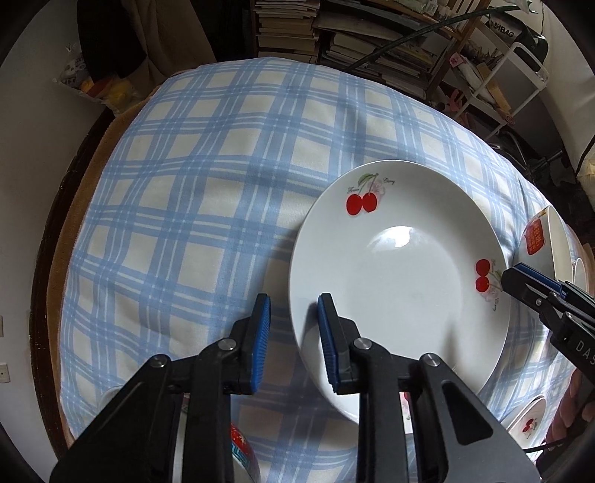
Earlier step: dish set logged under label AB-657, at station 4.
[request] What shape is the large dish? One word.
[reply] Round
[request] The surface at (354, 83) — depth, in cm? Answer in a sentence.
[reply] Seen from the camera, the surface at (354, 83) lies at a depth of 20.5cm.
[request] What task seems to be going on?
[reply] Grippers seem to be handling dishes on a table.
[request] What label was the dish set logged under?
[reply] AB-657
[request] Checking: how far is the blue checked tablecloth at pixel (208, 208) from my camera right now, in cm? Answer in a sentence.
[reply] The depth at the blue checked tablecloth at pixel (208, 208) is 15.2cm.
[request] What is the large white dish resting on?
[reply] The large white dish is on a blue and white checked tablecloth.
